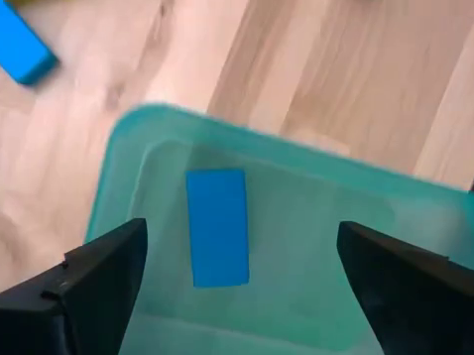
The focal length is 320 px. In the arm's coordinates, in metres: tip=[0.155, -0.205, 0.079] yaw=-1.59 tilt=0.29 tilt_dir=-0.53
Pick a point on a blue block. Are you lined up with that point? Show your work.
Blue block: pixel (216, 194)
Going straight down, the gripper lands at: (215, 208)
Offset right in the picture ≈ 0.001 m
Offset up in the picture ≈ 0.007 m
Picture right, in the arm's axes = (cos(yaw), sin(yaw)) = (cos(-1.59), sin(-1.59)) = (-0.019, -1.000)
Picture up, in the arm's axes = (-sin(yaw), cos(yaw)) = (1.000, -0.019)
Move = offset right · picture right + offset up · picture up = 0.001 · (-0.019, -1.000) + 0.007 · (1.000, -0.019) = (0.007, -0.001) m
Target = tip + move = (0.155, -0.205) + (0.007, -0.001) = (0.162, -0.206) m
Length of the move = √(0.007² + (-0.001)²) = 0.007 m
Lined up (within 0.02 m)? 0.007 < 0.02, so yes
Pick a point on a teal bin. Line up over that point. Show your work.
Teal bin: pixel (287, 315)
Going straight down, the gripper lands at: (215, 208)
Offset right in the picture ≈ 0.052 m
Offset up in the picture ≈ -0.078 m
Picture right, in the arm's axes = (cos(yaw), sin(yaw)) = (cos(-1.59), sin(-1.59)) = (-0.019, -1.000)
Picture up, in the arm's axes = (-sin(yaw), cos(yaw)) = (1.000, -0.019)
Move = offset right · picture right + offset up · picture up = 0.052 · (-0.019, -1.000) + (-0.078) · (1.000, -0.019) = (-0.079, -0.051) m
Target = tip + move = (0.155, -0.205) + (-0.079, -0.051) = (0.076, -0.256) m
Length of the move = √((-0.079)² + (-0.051)²) = 0.094 m
Lined up already (within 0.02 m)? 0.094 ≥ 0.02, so no
